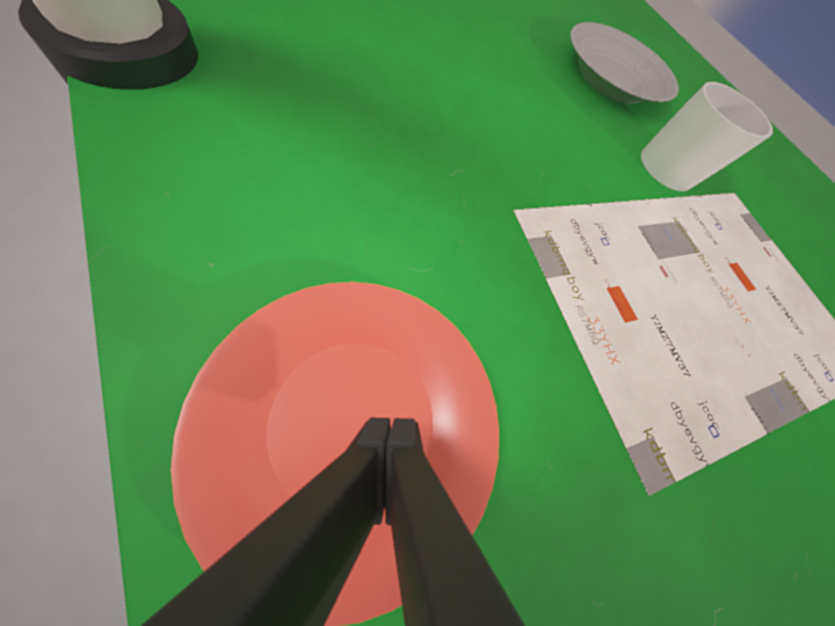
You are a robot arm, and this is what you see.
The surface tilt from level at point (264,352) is 16°.
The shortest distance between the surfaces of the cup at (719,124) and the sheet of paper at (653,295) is 0.3 inches.
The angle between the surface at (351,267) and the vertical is 90°.
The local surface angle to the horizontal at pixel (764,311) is 0°.
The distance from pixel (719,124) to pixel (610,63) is 8.2 inches.
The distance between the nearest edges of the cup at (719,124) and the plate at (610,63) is 1.6 inches.
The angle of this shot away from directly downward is 26°.
